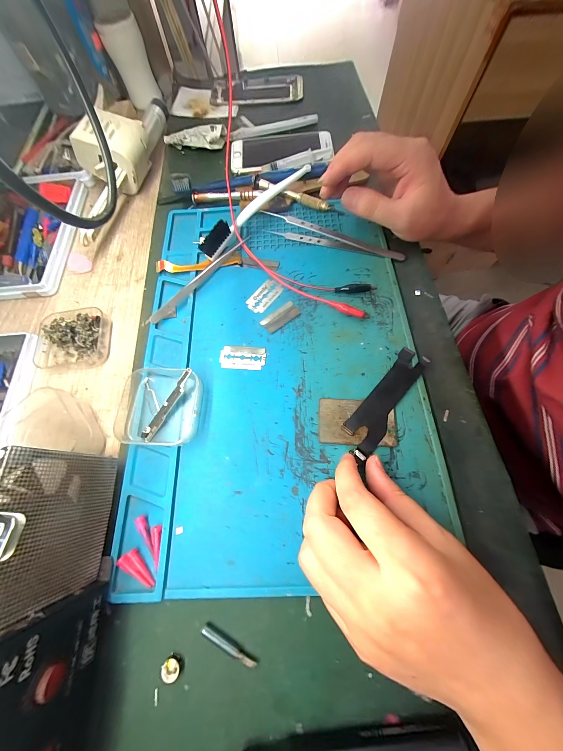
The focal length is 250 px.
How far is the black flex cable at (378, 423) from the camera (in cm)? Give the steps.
Edges: (427, 359), (362, 479)
Actual size across the view ~ 11.3 cm
Size in pixels = sqrt((427 - 362)**2 + (479 - 359)**2) = 136 px
Distance = focal length * actual size / size in pixels = 250 * 11.3 / 136 = 20.8 cm
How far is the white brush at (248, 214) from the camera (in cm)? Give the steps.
Edges: (209, 258), (309, 164)
Actual size across the view ~ 15.4 cm
Size in pixels = sqrt((309 - 209)**2 + (258 - 164)**2) = 137 px
Distance = focal length * actual size / size in pixels = 250 * 15.4 / 137 = 28.1 cm
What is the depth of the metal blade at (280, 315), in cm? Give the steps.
Edges: (265, 328), (295, 306)
Actual size across the view ~ 3.7 cm
Size in pixels = sqrt((295 - 265)**2 + (328 - 306)**2) = 37 px
Distance = focal length * actual size / size in pixels = 250 * 3.7 / 37 = 25.0 cm
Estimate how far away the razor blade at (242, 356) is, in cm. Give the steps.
Edges: (219, 357), (266, 359)
Actual size across the view ~ 4.3 cm
Size in pixels = sqrt((266 - 219)**2 + (359 - 357)**2) = 47 px
Distance = focal length * actual size / size in pixels = 250 * 4.3 / 47 = 22.9 cm
